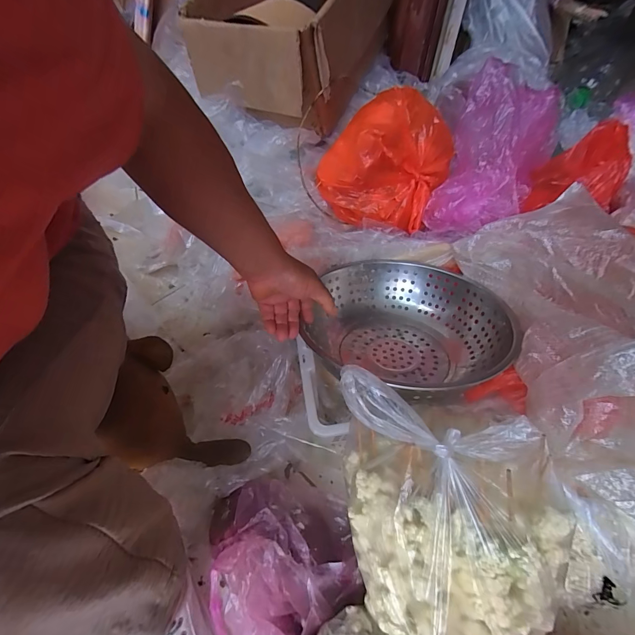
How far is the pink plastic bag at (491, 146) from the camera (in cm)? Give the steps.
Endpoints: (489, 57), (489, 223)
Real size ~ 31.8 cm
Apparent size = 223 - 57 = 166 px
Focal length ~ 340 px
Depth = focal length * real size / apparent size = 340 * 31.8 / 166 = 65.1 cm
